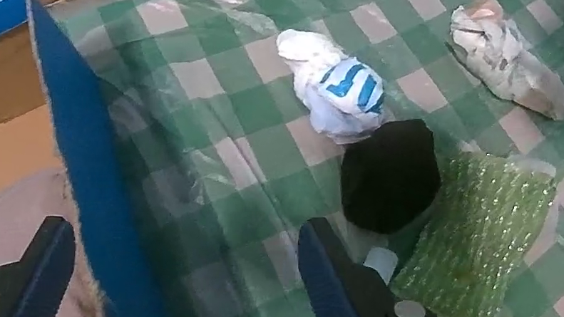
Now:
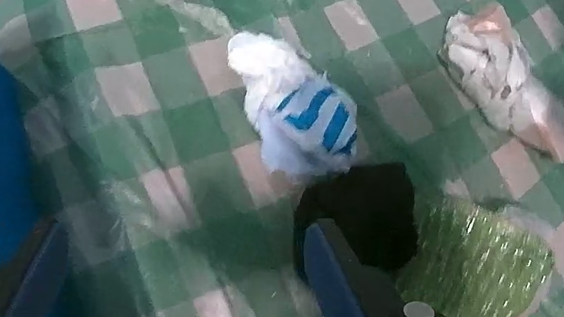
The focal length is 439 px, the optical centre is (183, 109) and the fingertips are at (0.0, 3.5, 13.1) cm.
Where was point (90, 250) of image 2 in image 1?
[173, 206]
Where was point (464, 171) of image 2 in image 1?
[476, 135]
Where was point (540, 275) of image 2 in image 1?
[547, 201]
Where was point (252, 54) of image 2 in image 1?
[297, 44]
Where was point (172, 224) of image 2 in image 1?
[242, 180]
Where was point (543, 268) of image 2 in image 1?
[550, 196]
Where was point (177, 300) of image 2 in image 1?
[249, 240]
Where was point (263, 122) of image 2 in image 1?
[309, 95]
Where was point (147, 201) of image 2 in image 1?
[221, 163]
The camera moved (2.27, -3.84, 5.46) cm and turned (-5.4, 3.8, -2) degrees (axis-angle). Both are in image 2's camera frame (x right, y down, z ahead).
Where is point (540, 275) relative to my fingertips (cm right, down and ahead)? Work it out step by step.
Same point in image 1: (547, 201)
Lens distortion: too large to triangulate
Depth ≈ 14.8 cm
Right of the camera ≈ 17.3 cm
Down from the camera ≈ 8.1 cm
From the fingertips = (right, down, depth) − fingertips = (17.3, 8.1, 14.8) − (0.0, 3.5, 13.1) = (17.3, 4.6, 1.7) cm
Is that point where the fingertips would close? no
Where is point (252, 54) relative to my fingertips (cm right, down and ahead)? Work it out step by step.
Same point in image 1: (297, 44)
Lens distortion: small
Corrected for the turn = (297, 44) rotated by (5.4, -3.8, 2) degrees = (271, 6)
Disparity in y = 6 − 54 = -48 px
Pixels from centre = 6 − 109 = -103 px
Depth = (focal length × move down − pixels from centre × move ahead) ÷ disparity = (439 × (-3.84) − (-103) × 5.46) ÷ (-48) = (-1685.76 − (-562.38)) ÷ (-48) = -1123.38 ÷ (-48) = 23.4 cm
Right of the camera = (x − centre x) × depth ÷ focal length = (252 − 183) × 23.4 ÷ 439 = 3.7 cm
Down from the camera = (y − centre y) × depth ÷ focal length = (54 − 109) × 23.4 ÷ 439 = -2.9 cm
From the fingertips = (right, down, depth) − fingertips = (3.7, -2.9, 23.4) − (0.0, 3.5, 13.1) = (3.7, -6.4, 10.3) cm
Is that point where the fingertips would close? no
